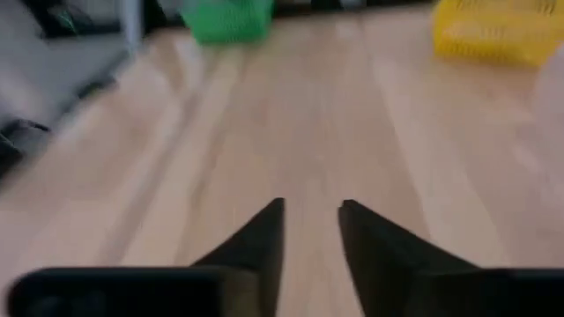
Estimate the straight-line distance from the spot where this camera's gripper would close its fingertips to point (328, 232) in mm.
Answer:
117

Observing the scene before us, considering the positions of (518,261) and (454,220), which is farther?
(454,220)

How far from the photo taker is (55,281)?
0.116ft

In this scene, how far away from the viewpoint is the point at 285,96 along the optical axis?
14.35 inches

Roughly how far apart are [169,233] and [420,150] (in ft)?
0.773

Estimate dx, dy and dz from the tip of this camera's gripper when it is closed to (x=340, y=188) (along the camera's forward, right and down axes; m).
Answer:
(0.137, 0.040, 0.007)

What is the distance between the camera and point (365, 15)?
53.4cm

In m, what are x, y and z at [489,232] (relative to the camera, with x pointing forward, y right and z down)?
(0.202, 0.147, 0.052)

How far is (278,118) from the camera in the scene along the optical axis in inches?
13.05

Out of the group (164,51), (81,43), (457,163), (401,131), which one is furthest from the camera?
(81,43)

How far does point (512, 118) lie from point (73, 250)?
0.422m

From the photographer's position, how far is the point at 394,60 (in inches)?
15.68

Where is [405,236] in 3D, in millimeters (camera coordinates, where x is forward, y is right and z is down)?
(73, 32, 20)

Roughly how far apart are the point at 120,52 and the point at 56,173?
32.2cm

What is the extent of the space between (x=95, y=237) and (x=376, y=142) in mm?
268

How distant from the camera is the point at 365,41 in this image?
1.483 ft

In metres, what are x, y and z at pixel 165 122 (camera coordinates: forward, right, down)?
(0.353, -0.144, -0.045)

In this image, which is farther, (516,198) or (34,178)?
(34,178)

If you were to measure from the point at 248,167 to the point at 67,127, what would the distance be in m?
0.271

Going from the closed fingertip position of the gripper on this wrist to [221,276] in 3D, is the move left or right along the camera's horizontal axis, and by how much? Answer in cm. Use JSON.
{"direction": "left", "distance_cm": 1.8}

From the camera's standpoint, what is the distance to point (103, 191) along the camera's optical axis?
27.9 cm

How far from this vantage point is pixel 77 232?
24.6cm

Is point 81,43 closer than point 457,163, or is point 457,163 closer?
point 457,163

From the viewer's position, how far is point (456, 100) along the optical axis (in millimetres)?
315

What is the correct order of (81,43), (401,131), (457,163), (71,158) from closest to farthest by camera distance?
(457,163) < (401,131) < (71,158) < (81,43)

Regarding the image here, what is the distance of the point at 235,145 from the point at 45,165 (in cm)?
21.9

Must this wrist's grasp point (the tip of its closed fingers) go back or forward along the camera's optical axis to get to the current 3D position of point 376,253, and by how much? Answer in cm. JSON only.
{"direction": "back", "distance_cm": 3.7}
